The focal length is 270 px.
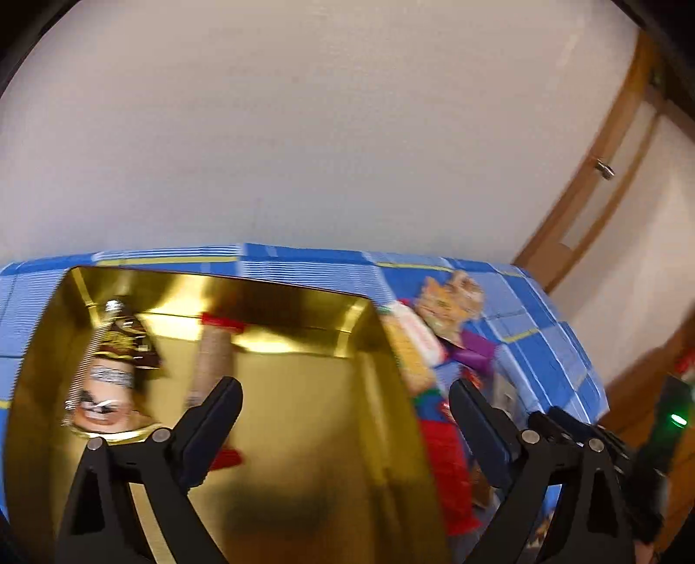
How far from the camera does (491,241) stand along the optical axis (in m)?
0.571

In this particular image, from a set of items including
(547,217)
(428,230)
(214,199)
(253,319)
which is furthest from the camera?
(547,217)

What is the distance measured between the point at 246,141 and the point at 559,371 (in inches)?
24.50

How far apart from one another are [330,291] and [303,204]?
156 mm

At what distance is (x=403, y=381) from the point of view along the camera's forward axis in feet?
0.597

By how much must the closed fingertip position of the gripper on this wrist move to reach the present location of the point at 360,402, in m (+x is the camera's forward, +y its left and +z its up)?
(0.084, -0.013, -0.051)

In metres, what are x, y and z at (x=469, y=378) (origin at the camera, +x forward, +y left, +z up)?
(0.280, -0.145, -0.090)

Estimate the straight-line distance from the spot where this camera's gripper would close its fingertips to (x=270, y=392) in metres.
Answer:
0.093

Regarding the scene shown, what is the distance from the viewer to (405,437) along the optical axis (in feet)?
0.550

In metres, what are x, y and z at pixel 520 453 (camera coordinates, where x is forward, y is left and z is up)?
(0.057, -0.052, -0.046)

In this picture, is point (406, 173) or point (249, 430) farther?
point (406, 173)

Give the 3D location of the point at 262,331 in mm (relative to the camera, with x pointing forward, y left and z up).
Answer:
(221, 72, -26)

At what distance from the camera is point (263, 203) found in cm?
29.1

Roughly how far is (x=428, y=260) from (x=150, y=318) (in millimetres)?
402

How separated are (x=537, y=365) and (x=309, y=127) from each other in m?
0.492

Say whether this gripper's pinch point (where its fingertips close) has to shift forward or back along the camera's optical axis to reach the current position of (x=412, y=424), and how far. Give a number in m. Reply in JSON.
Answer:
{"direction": "forward", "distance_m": 0.032}

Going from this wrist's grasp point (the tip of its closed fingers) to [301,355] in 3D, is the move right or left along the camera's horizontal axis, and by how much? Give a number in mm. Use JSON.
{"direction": "left", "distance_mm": 38}

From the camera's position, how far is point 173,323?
7.55 inches

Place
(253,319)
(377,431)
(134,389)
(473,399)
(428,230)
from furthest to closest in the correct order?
(428,230) > (253,319) > (377,431) > (134,389) > (473,399)

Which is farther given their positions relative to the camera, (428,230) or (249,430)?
(428,230)

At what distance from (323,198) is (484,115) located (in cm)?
28.3

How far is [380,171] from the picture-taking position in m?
0.319

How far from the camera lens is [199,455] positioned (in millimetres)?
65

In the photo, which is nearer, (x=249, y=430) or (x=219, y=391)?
(x=219, y=391)

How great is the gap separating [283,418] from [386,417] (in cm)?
7.9

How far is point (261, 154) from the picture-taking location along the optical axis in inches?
9.55

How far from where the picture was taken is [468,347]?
11.26 inches
